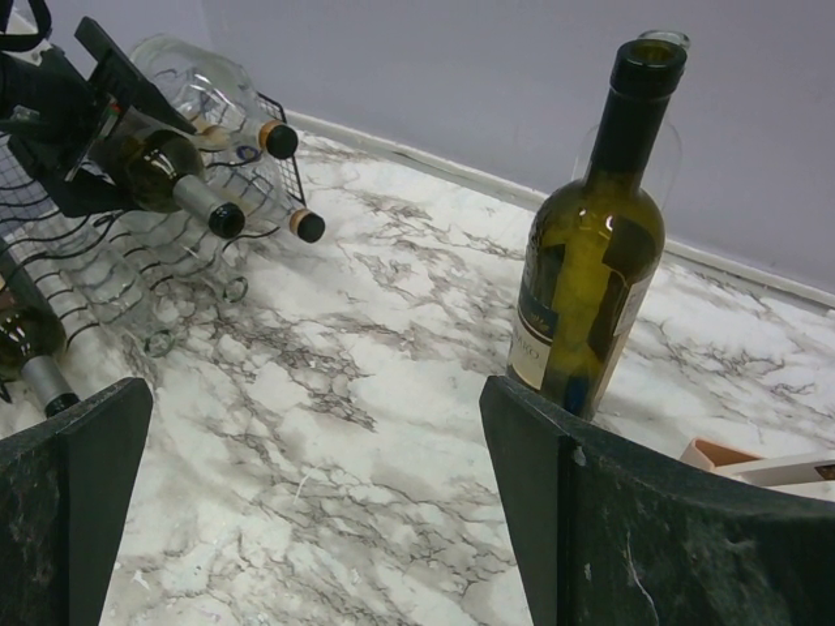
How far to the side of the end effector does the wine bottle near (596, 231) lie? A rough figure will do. Right: 15 cm.
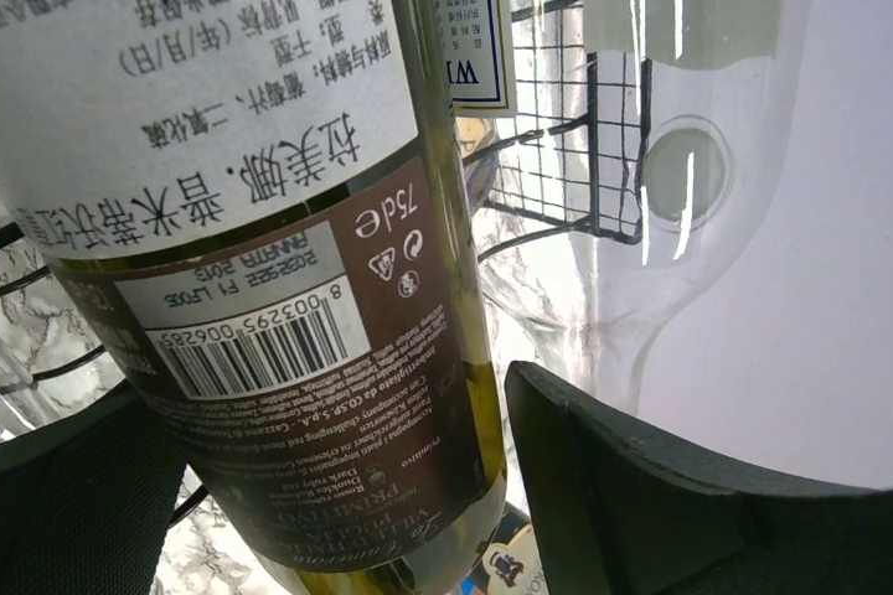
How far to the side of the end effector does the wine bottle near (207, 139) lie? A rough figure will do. Left: 1 cm.
